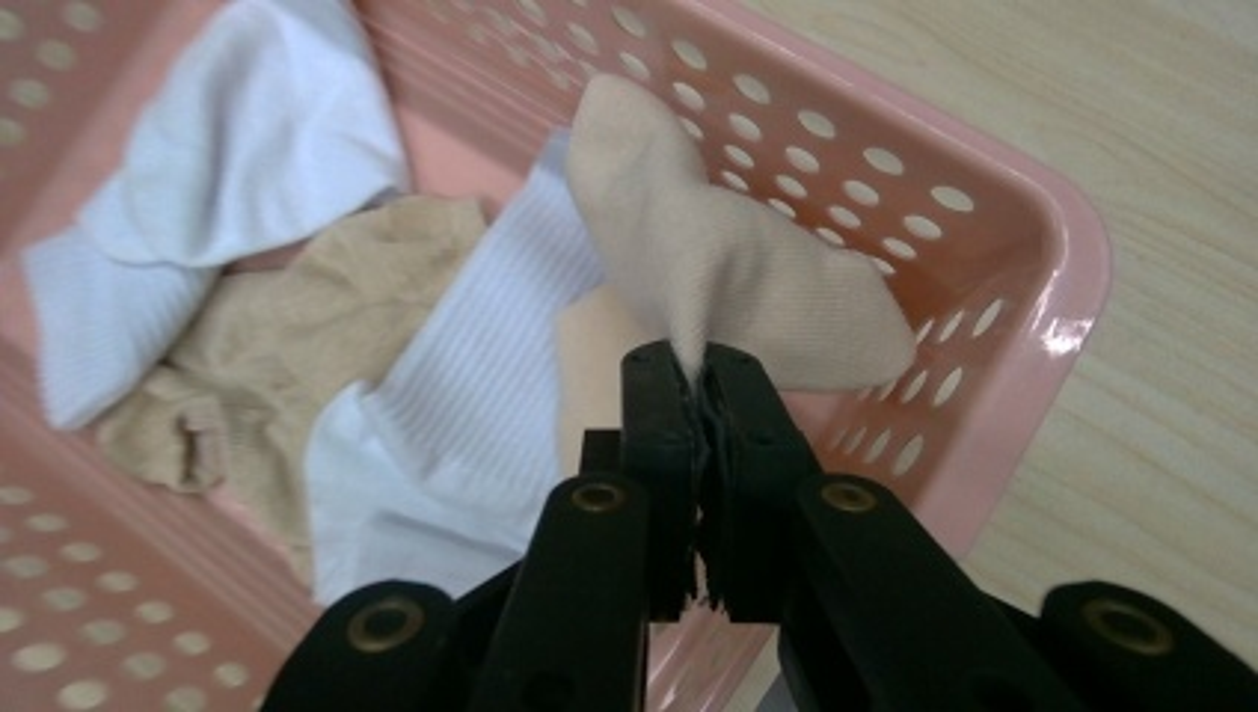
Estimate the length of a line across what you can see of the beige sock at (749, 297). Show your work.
Real size ≈ 8.4 cm
Endpoints: (571, 161), (864, 384)
Size in pixels = √((864 − 571)² + (384 − 161)²) = 368 px
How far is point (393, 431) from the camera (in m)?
0.166
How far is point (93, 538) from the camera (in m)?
0.197
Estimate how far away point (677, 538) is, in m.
0.080
